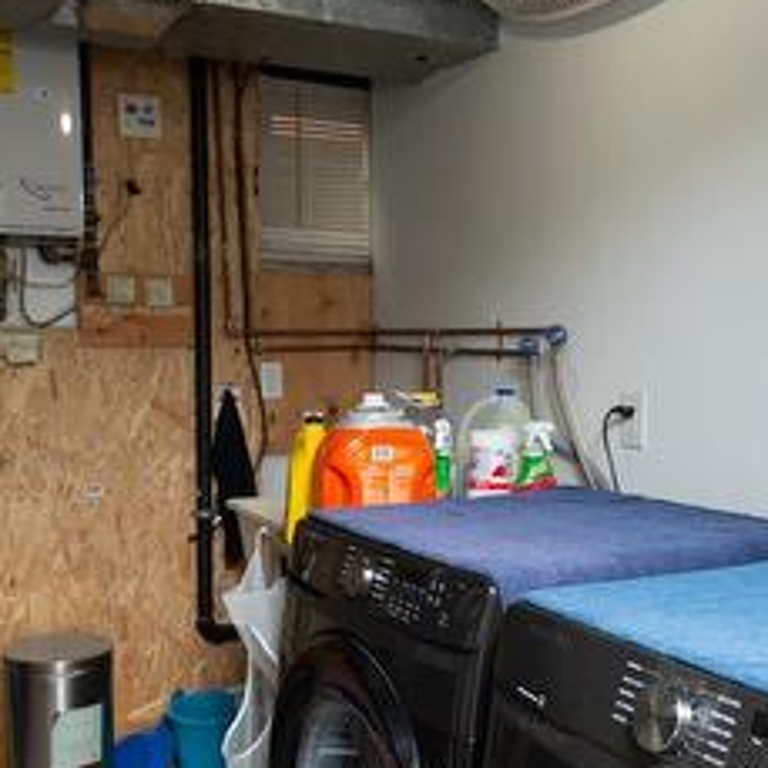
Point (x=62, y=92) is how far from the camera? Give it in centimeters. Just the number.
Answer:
308
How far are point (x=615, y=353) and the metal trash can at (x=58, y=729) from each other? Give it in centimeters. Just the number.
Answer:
152
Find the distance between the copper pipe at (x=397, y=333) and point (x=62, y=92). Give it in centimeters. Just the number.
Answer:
98
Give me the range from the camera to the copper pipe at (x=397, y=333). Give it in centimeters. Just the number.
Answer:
341
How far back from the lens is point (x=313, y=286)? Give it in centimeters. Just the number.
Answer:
349
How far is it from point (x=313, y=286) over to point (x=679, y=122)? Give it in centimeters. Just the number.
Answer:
138
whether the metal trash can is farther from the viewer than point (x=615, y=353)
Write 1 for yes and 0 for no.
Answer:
1
